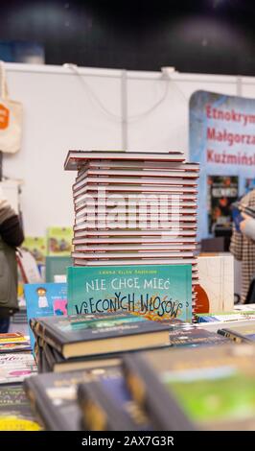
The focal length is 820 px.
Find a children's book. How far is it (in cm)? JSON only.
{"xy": [131, 290], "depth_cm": 166.4}
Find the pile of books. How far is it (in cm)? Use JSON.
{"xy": [133, 208], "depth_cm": 176.4}
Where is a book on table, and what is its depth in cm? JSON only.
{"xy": [100, 333], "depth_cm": 129.0}
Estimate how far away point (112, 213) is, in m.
1.74
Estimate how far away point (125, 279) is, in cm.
166.2
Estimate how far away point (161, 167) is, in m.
1.77
